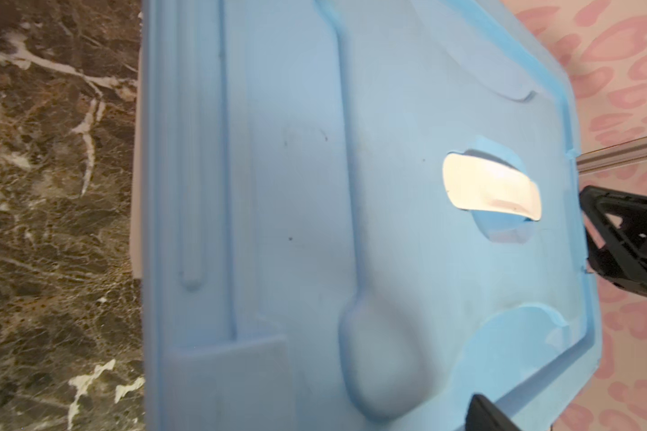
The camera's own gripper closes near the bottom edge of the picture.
Along the approach vector, what's the offset from the TCP to the lid located at [335, 204]? In inches, please.
Answer:
The lid located at [335, 204]: 1.4 inches.
Is the lid located at [335, 204] within 1 inch of the gripper's line of approach? Answer yes or no.
Answer:
no
